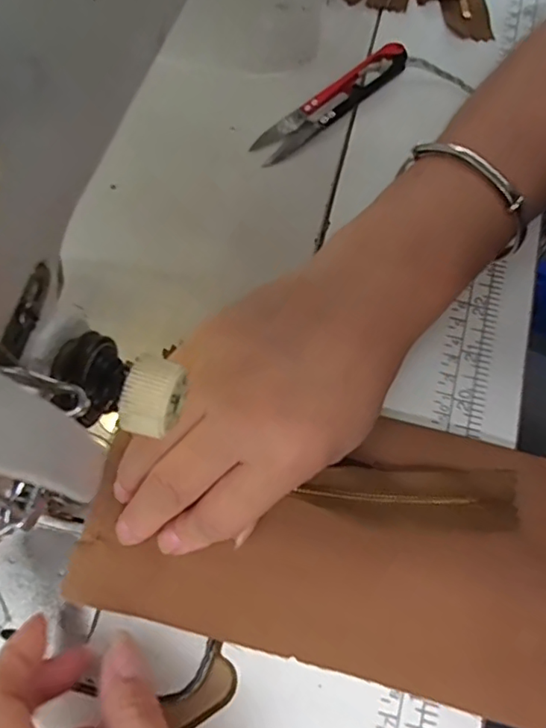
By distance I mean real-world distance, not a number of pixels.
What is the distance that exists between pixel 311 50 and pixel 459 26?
0.091 meters

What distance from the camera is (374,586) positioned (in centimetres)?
24.2

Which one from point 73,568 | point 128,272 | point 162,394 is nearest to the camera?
point 162,394

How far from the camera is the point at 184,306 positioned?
287 millimetres

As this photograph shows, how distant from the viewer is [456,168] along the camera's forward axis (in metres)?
0.227

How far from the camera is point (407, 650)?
235mm

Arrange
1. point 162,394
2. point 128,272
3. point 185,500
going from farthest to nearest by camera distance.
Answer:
point 128,272 > point 185,500 > point 162,394

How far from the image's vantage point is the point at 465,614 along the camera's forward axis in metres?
0.238

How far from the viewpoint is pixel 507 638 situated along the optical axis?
23.5cm

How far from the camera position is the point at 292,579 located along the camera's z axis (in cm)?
24.4

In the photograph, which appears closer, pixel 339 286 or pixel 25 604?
pixel 339 286

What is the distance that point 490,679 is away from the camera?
22.9 centimetres

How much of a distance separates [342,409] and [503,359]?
11.1 centimetres

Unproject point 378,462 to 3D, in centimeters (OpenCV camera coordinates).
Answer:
(4.8, 4.5, 25.5)

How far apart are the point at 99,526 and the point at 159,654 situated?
6.0 centimetres

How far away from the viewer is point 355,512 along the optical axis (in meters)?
0.241

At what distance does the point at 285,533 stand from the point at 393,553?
48 mm

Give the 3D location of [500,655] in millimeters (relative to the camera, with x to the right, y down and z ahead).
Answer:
(95, 122, 233)

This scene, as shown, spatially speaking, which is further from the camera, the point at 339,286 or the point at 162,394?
the point at 339,286

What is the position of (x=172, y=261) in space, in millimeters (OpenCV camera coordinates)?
(-53, -55, 296)

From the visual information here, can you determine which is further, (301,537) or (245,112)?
(245,112)

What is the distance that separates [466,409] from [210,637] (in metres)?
0.155

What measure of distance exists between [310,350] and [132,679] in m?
0.141
